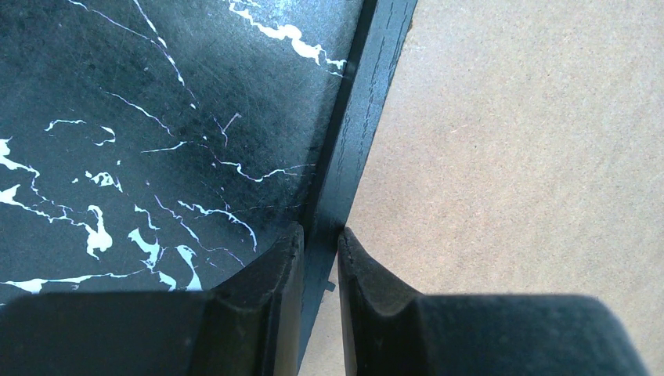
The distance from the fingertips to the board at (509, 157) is 3.8 in.
